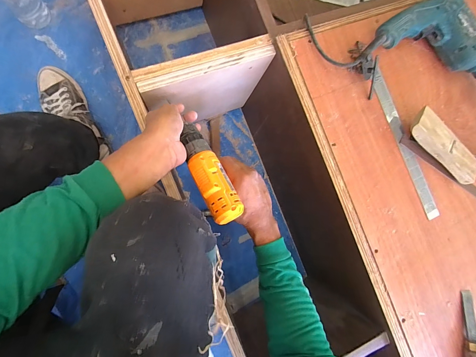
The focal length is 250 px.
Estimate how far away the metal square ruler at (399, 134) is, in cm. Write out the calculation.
Edges: (374, 76), (433, 218)
Actual size ≈ 30.9 cm
Apparent size = √((433 − 374)² + (218 − 76)²) = 154 px
Distance = focal length × actual size / apparent size = 250 × 30.9 / 154 = 50.2 cm
